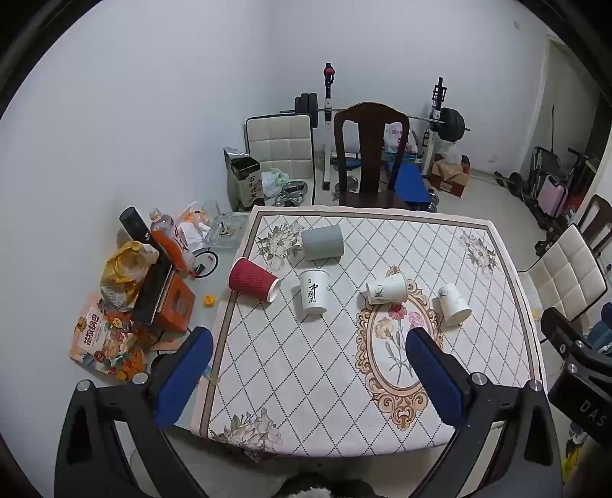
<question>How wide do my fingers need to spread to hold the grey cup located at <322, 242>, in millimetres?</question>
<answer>102 millimetres.</answer>
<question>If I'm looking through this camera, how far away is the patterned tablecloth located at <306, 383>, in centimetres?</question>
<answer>44.6 centimetres.</answer>
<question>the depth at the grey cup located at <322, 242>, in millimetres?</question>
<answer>590 millimetres.</answer>
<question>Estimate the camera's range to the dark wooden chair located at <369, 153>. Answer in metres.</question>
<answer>1.185 metres.</answer>
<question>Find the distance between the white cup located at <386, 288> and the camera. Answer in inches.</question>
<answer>20.1 inches.</answer>
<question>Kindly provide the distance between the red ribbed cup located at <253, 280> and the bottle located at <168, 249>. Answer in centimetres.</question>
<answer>25.7 centimetres.</answer>
